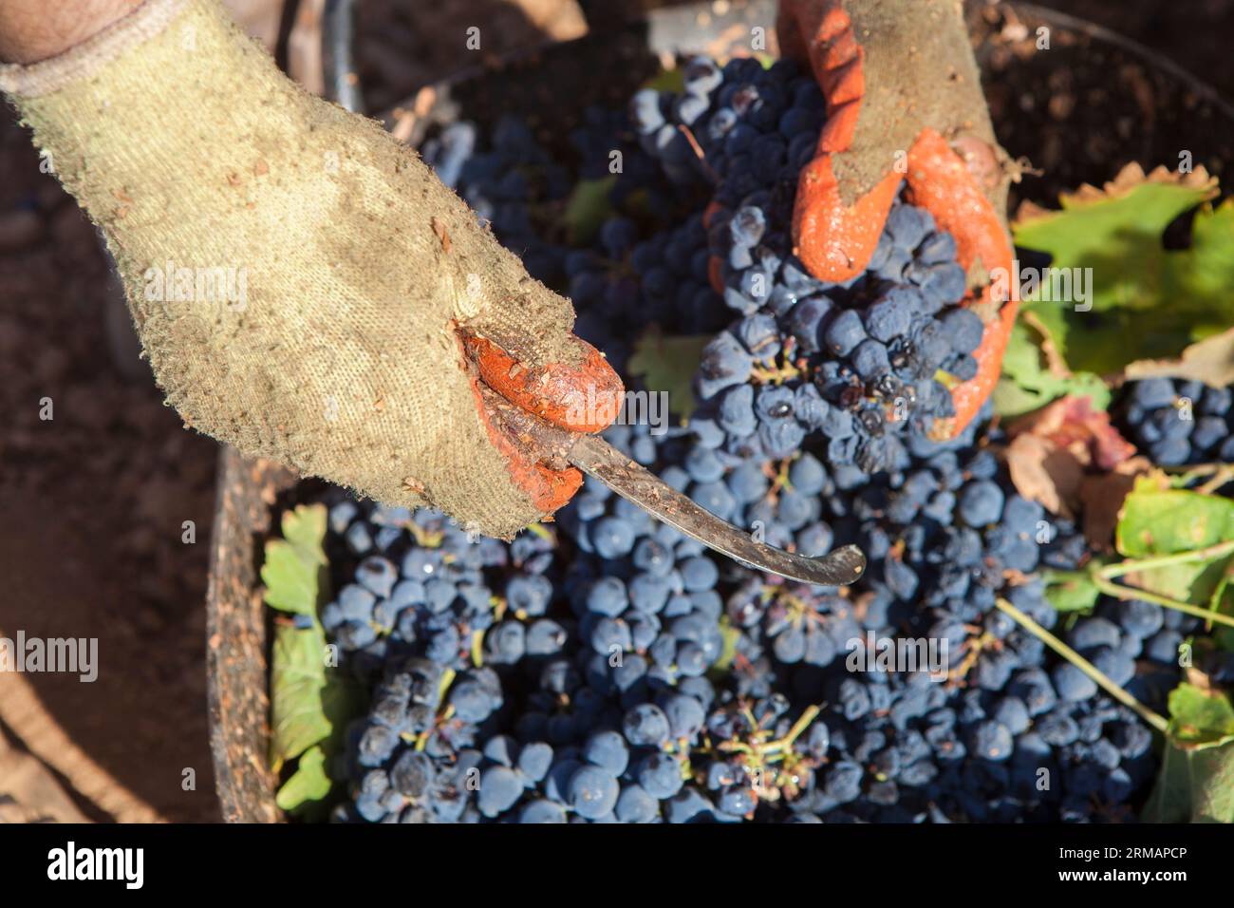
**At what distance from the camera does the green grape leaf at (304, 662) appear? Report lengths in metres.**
0.456

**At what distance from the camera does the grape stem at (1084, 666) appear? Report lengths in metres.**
0.441

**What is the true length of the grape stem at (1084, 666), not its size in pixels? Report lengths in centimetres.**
6.8

